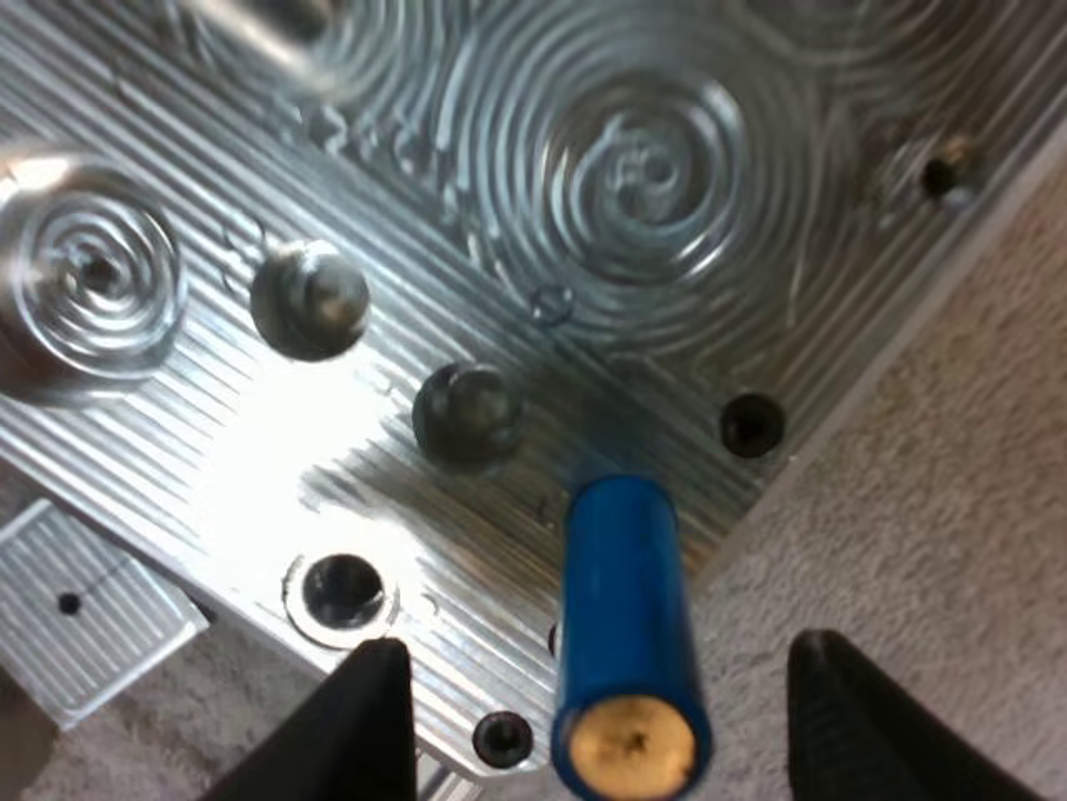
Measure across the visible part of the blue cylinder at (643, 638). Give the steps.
Real size ≈ 1.7 cm
Edge pixels: (562, 638), (691, 638)
Size in the image = 691 - 562 = 129 px
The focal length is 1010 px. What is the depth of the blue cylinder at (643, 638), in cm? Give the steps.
Distance = focal length * real size / size in the image = 1010 * 1.7 / 129 = 13.3 cm
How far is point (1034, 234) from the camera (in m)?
0.208
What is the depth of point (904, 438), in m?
0.217
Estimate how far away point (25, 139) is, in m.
0.148
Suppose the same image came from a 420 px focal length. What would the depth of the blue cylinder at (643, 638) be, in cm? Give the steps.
Distance = focal length * real size / size in the image = 420 * 1.7 / 129 = 5.5 cm
